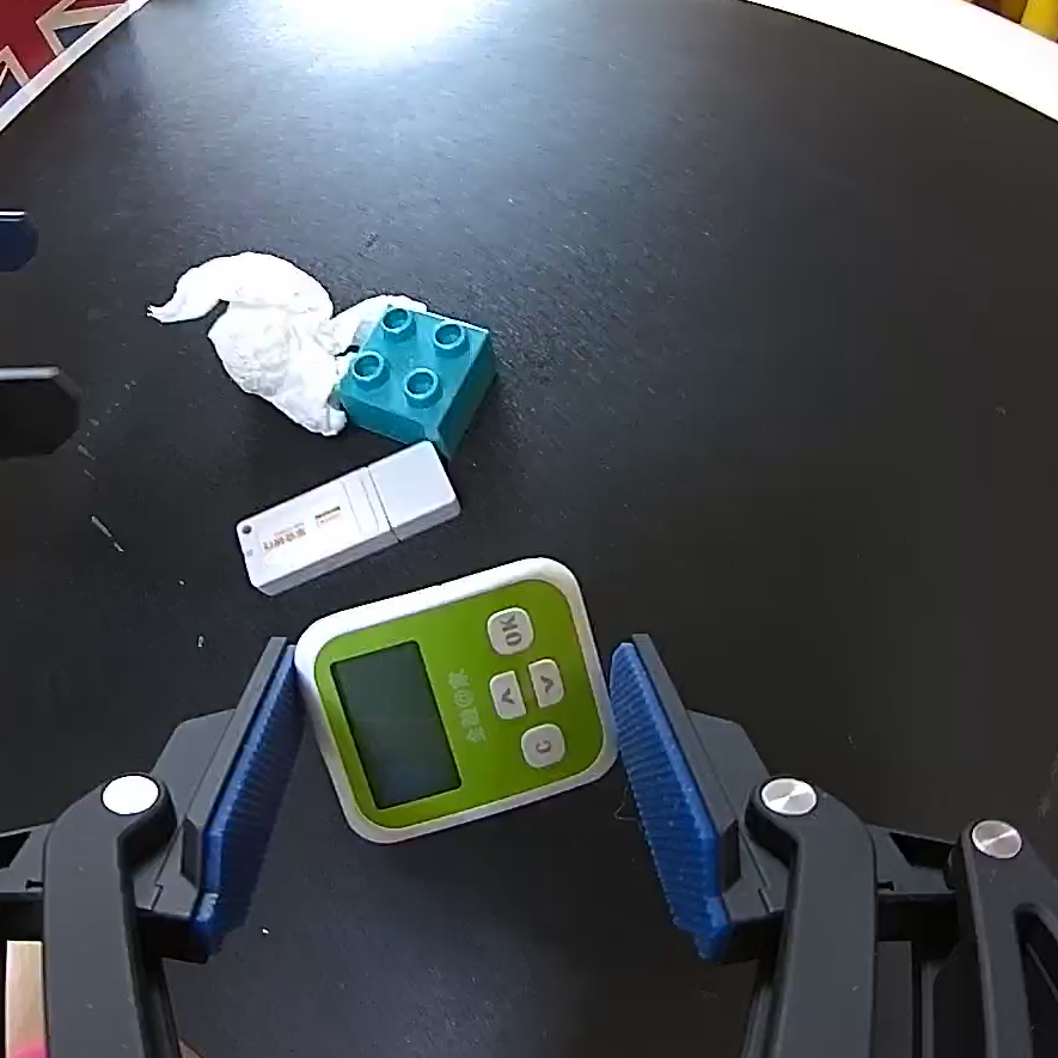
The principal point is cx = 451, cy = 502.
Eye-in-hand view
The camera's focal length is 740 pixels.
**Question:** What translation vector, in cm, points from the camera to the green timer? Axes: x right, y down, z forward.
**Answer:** 0.1, 3.5, 11.2

